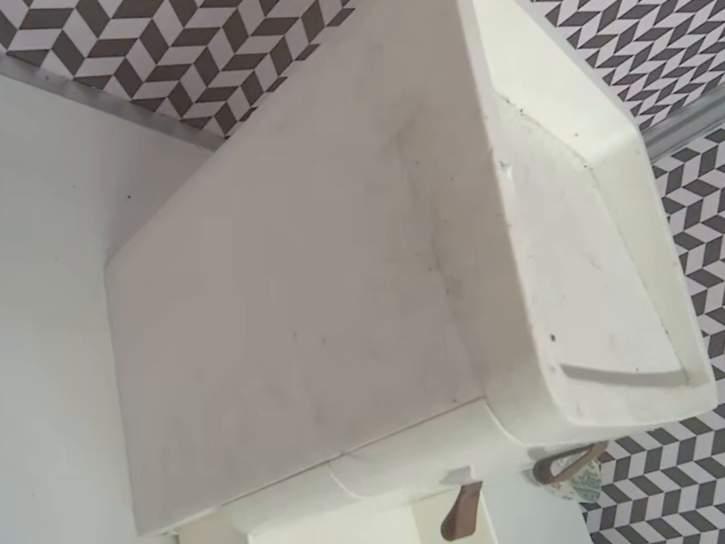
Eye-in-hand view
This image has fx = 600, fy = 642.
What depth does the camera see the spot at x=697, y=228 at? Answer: 816 mm
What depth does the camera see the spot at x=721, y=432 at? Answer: 779 mm
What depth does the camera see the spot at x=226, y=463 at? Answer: 280 mm
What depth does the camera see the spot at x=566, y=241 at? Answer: 321 mm
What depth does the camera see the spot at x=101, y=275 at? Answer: 386 mm
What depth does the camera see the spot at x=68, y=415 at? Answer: 327 mm
